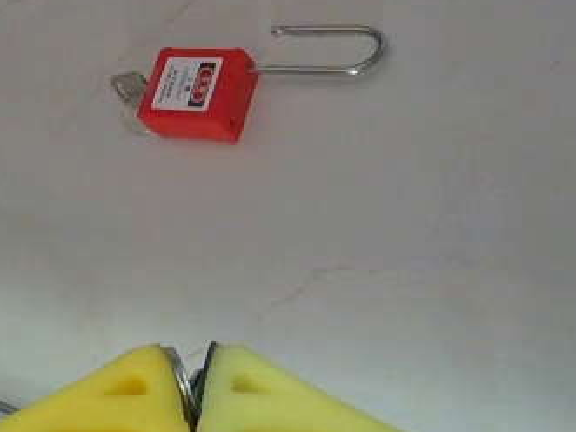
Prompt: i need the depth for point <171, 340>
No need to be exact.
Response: 28 centimeters

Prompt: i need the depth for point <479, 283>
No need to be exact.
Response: 25 centimeters

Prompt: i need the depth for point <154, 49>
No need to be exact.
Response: 35 centimeters

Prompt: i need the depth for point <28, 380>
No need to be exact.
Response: 30 centimeters

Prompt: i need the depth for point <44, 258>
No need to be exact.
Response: 32 centimeters

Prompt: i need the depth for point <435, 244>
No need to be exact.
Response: 26 centimeters

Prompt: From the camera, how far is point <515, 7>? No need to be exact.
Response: 28 centimeters

